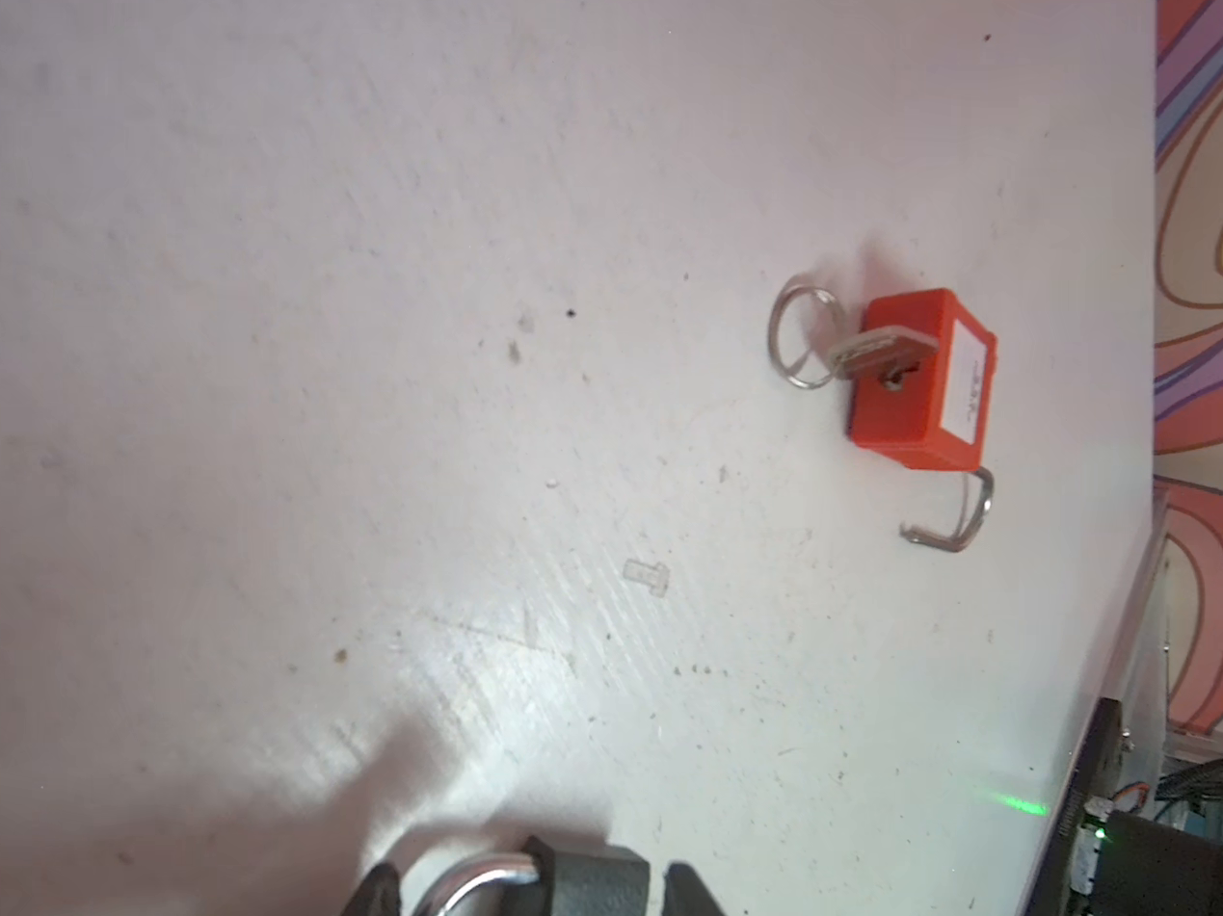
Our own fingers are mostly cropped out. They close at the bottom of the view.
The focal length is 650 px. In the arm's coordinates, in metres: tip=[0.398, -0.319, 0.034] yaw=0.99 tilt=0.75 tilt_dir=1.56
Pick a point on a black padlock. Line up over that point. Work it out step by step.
Black padlock: at (572, 901)
Where the gripper would land: (454, 854)
Error right in the picture ≈ 0.017 m
Error up in the picture ≈ -0.009 m
Picture right, in the arm's axes = (cos(yaw), sin(yaw)) = (cos(0.99), sin(0.99)) = (0.549, 0.836)
Picture up, in the arm's axes = (-sin(yaw), cos(yaw)) = (-0.836, 0.549)
Move = error right × picture right + error up × picture up = 0.017 × (0.549, 0.836) + (-0.009) × (-0.836, 0.549) = (0.017, 0.009) m
New position = tip + move = (0.398, -0.319) + (0.017, 0.009) = (0.415, -0.310) m
Length of the move = √(0.017² + 0.009²) = 0.019 m
Lined up before the move (within 0.02 m)? 0.019 < 0.02, so yes
